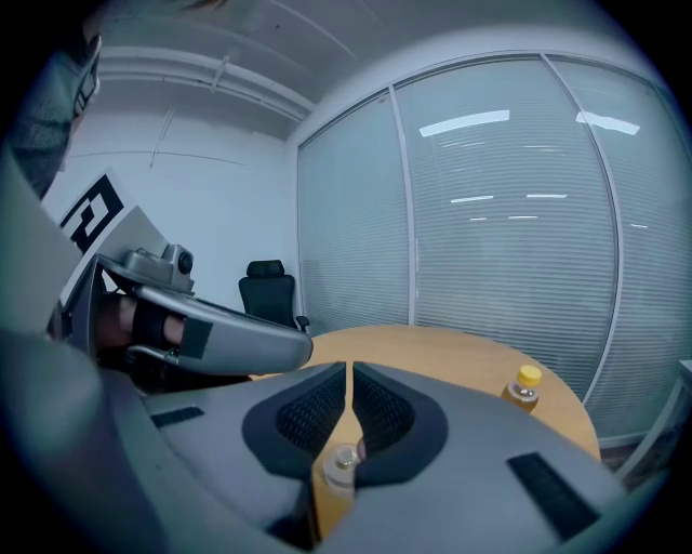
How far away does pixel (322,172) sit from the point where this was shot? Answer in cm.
120.6 cm.
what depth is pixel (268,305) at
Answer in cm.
139.8 cm.
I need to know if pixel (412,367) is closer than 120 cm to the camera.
Yes.
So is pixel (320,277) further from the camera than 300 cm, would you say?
No.
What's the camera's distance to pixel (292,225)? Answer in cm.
150.8 cm.
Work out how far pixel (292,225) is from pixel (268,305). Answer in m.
0.799 m.
